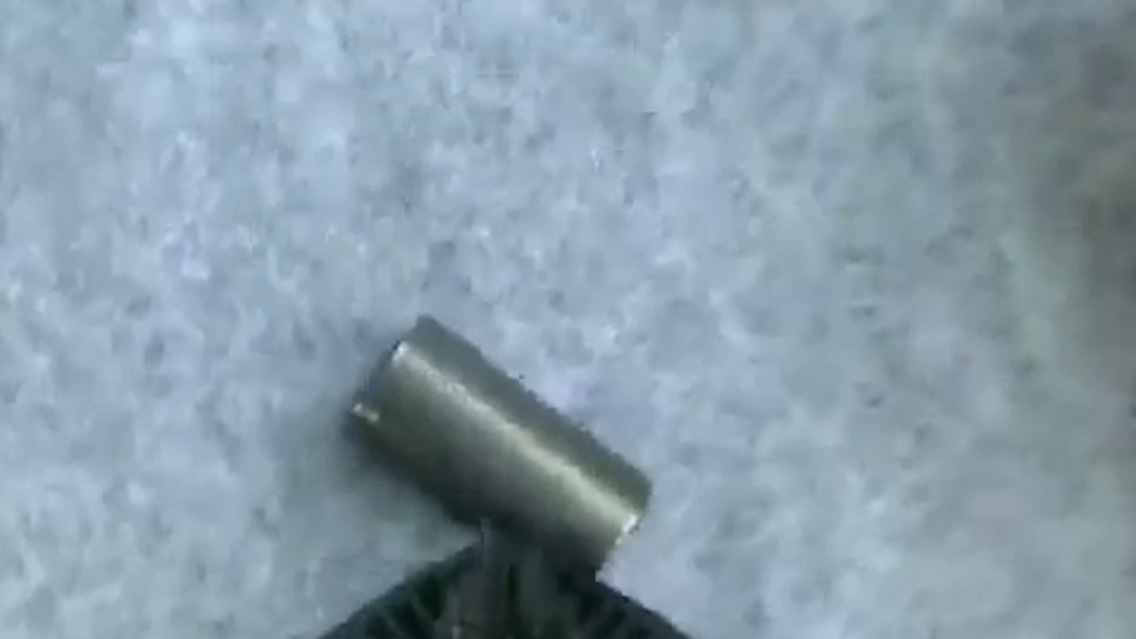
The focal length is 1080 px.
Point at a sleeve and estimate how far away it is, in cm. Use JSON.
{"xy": [496, 444], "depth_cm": 12.4}
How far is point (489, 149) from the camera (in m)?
0.14
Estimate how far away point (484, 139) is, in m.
0.14
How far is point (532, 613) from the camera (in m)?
0.11
